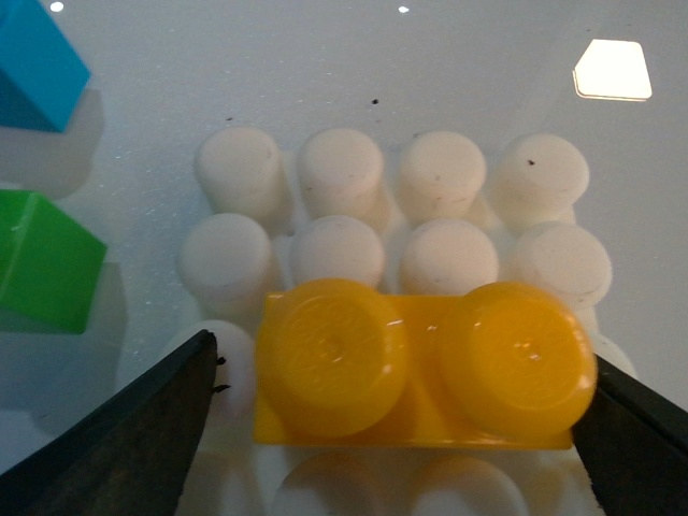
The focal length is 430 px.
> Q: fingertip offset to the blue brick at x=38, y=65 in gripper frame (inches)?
4.6 inches to the left, then 2.2 inches up, then 3.4 inches forward
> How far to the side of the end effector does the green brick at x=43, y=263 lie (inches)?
3.5 inches to the left
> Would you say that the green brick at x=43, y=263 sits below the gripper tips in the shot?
no
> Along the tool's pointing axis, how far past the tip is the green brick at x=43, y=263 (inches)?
approx. 0.9 inches
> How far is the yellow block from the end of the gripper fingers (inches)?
approx. 0.7 inches
